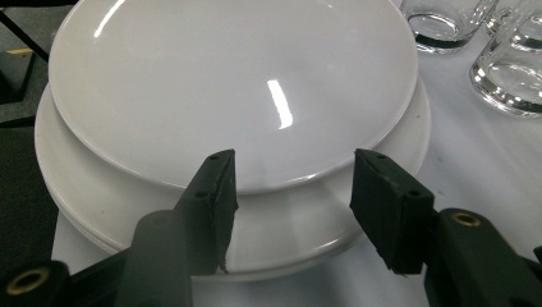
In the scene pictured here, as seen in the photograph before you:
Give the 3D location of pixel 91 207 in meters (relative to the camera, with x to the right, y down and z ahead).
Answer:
(-0.060, 0.018, 0.092)

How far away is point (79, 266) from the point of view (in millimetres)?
114

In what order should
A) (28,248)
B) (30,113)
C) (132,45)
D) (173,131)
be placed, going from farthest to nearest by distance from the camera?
(30,113), (28,248), (132,45), (173,131)

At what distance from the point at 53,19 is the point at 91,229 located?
5.948ft

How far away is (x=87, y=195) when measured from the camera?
9.4cm

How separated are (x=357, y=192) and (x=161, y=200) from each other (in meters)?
0.07

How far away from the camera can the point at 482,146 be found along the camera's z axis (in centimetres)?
15.7

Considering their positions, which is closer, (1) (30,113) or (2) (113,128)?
(2) (113,128)

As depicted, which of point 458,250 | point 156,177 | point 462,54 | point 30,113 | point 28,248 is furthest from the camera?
point 30,113

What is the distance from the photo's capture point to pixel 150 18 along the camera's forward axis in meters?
0.17

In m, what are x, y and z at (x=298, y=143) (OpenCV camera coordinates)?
(0.012, -0.004, 0.120)

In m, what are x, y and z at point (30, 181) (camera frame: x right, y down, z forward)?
(-0.217, 0.026, 0.248)

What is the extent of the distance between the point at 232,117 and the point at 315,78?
0.05 m

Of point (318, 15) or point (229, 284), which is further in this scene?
point (318, 15)

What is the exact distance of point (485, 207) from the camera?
136 mm

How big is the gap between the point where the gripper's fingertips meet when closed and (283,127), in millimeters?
27

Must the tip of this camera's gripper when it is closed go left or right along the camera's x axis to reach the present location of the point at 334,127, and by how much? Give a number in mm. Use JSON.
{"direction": "right", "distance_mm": 21}

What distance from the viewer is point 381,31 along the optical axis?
0.542 ft

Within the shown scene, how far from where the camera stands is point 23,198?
24.3 centimetres

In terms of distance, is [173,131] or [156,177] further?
[173,131]

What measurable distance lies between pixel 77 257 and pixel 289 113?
0.12 m

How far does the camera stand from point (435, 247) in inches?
2.60

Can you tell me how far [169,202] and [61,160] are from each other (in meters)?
0.04

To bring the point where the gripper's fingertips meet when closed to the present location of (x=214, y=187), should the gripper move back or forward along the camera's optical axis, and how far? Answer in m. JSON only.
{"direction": "back", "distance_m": 0.040}

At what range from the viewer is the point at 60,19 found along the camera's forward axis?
4.575ft

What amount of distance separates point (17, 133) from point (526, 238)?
1.319 ft

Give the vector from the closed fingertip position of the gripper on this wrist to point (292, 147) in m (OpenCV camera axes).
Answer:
(0.000, -0.009, 0.006)
